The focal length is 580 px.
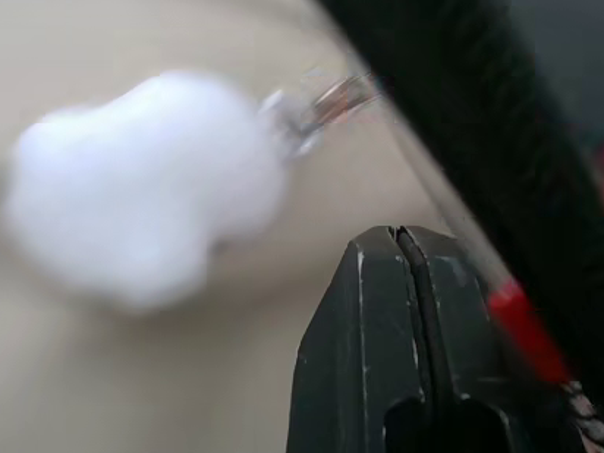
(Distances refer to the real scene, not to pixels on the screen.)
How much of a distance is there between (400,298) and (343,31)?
0.107ft

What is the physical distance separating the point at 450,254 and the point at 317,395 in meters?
0.028

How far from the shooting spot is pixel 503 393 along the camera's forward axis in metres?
0.060

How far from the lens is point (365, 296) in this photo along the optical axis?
2.74 inches

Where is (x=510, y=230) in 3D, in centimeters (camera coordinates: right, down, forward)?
(2.2, 0.0, 5.9)

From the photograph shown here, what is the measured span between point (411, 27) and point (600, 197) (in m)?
0.029

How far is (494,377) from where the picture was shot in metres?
0.061

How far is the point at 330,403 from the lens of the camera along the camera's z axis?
2.43 inches

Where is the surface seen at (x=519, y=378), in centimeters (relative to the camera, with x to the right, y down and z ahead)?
(2.4, 1.7, 6.2)

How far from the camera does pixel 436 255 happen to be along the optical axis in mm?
78

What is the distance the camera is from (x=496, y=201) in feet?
0.190

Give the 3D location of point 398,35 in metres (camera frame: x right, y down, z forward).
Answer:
(0.009, -0.018, 0.052)

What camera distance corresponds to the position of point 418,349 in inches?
2.56

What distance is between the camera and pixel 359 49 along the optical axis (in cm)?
5.6

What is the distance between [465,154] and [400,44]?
0.013 metres

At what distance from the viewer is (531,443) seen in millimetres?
58
